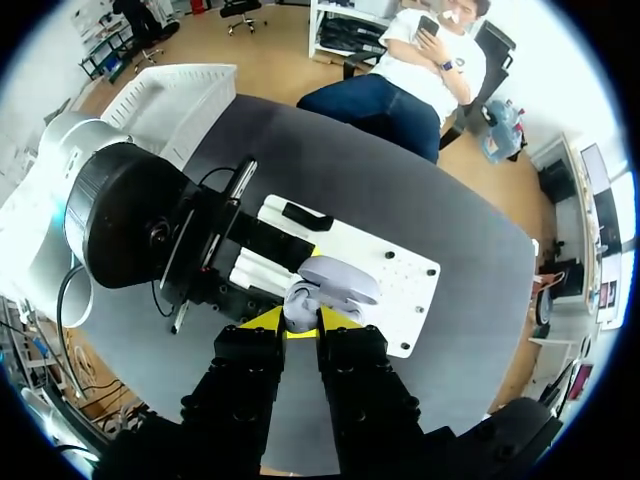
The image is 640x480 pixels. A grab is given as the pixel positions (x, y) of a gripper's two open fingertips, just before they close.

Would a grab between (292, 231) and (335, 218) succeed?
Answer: No

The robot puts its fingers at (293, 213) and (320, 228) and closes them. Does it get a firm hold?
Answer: No

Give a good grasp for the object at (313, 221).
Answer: [[300, 234], [312, 207]]

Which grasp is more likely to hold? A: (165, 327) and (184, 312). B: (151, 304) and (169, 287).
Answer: B

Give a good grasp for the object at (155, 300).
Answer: [[157, 276], [168, 323]]

